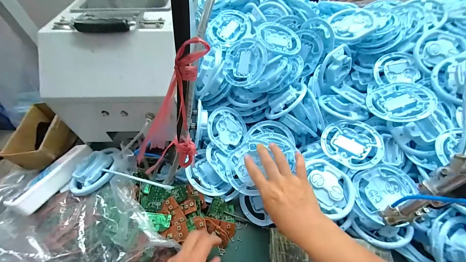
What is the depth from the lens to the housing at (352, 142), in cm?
40.6
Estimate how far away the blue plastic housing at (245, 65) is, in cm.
45.9
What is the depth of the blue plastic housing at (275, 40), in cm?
48.4
